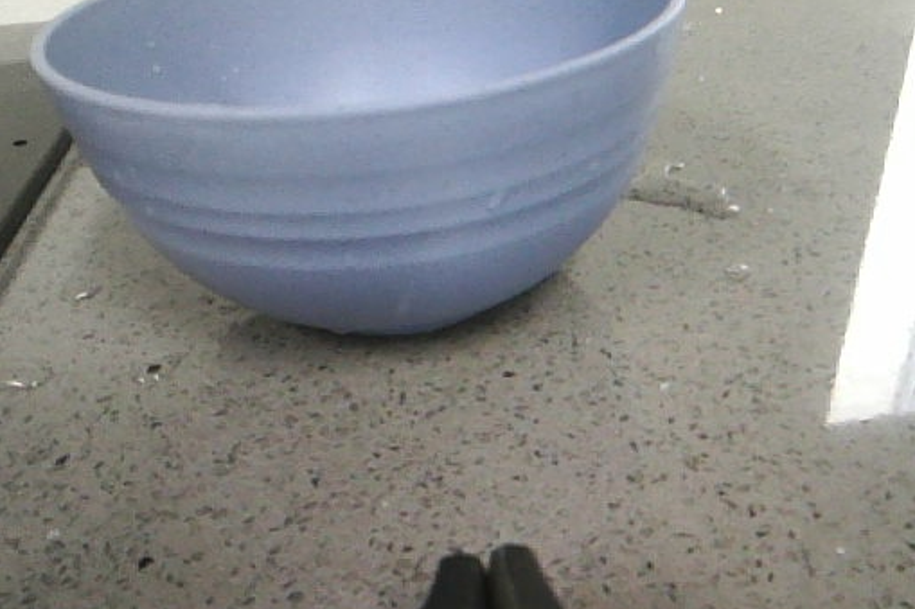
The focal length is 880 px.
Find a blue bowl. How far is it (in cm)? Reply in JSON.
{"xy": [360, 126], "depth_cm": 15.2}
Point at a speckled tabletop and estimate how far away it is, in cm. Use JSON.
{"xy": [773, 502], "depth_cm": 17.4}
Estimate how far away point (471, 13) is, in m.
0.272
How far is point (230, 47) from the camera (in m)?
0.260
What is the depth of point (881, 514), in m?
0.170
